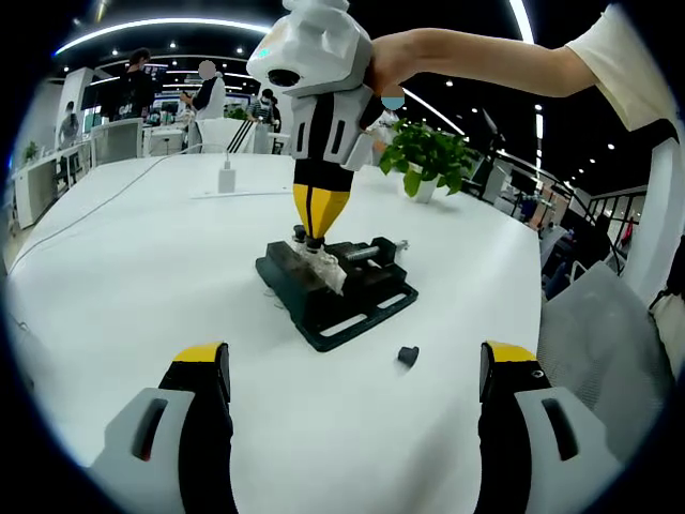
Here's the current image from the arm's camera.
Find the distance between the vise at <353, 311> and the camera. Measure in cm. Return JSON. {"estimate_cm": 22}
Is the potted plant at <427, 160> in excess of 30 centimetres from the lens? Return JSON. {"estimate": true}
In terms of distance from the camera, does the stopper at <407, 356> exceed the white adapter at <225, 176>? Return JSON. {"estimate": false}
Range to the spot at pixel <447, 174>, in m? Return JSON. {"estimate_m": 0.70}
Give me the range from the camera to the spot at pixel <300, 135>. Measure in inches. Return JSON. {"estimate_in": 7}
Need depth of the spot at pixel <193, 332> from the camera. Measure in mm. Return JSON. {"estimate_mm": 144}
